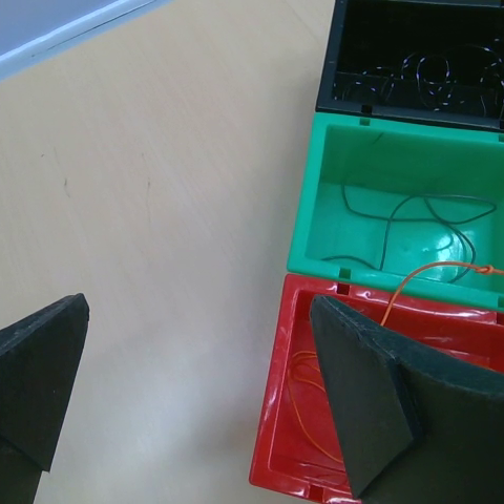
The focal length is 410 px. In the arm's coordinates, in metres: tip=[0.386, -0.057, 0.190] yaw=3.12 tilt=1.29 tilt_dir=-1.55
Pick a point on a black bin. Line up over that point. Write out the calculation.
Black bin: at (453, 63)
Spot straight below the gripper: (235, 368)
Error right in the picture ≈ 0.194 m
Error up in the picture ≈ 0.244 m
Picture right, in the arm's axes = (cos(yaw), sin(yaw)) = (cos(3.12), sin(3.12)) = (-1.000, 0.022)
Picture up, in the arm's axes = (-sin(yaw), cos(yaw)) = (-0.022, -1.000)
Move = error right × picture right + error up × picture up = 0.194 × (-1.000, 0.022) + 0.244 × (-0.022, -1.000) = (-0.199, -0.240) m
New position = tip + move = (0.386, -0.057) + (-0.199, -0.240) = (0.187, -0.297) m
Distance to move = √((-0.199)² + (-0.240)²) = 0.312 m
Lined up to begin with (within 0.02 m)? 0.312 ≥ 0.02, so no
